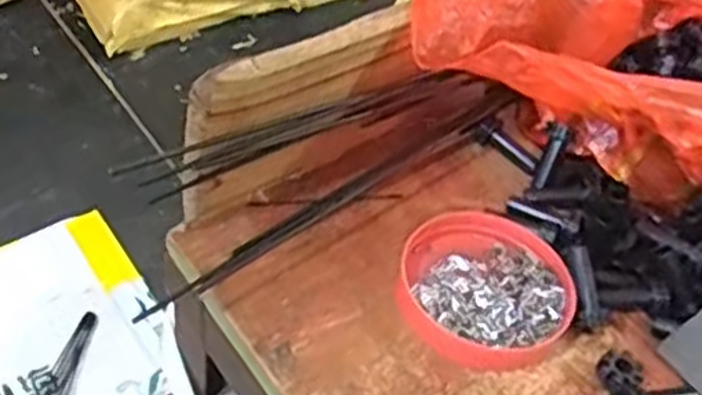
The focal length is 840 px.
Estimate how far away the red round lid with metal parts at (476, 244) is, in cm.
41.0
